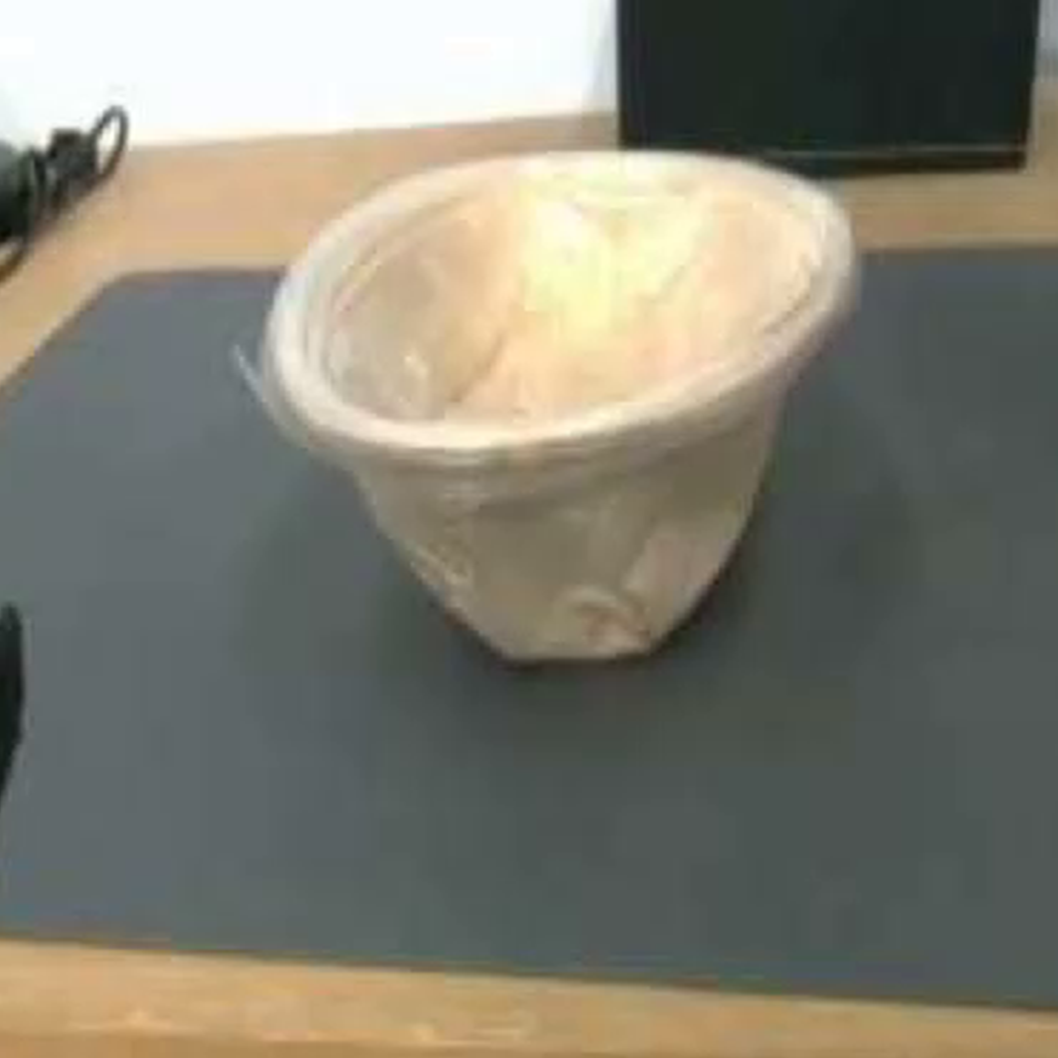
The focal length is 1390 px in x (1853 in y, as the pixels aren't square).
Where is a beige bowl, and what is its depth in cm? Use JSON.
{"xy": [546, 352], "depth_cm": 42.9}
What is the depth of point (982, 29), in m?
0.646
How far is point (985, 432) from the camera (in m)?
0.434
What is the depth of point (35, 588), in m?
0.416
